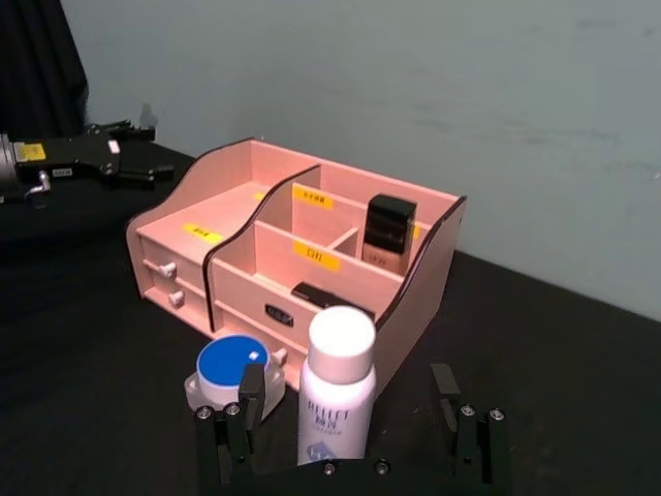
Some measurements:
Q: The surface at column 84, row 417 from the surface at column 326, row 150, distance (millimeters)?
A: Roughly 479 millimeters in a straight line.
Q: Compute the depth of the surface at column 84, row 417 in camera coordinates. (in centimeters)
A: Roughly 32.0 centimeters.
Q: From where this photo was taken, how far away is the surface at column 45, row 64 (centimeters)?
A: Around 89.5 centimeters.
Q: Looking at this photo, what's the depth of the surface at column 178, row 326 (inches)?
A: 16.2 inches from the camera.
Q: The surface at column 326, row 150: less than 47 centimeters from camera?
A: No.
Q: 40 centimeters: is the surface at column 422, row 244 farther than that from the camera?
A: No.
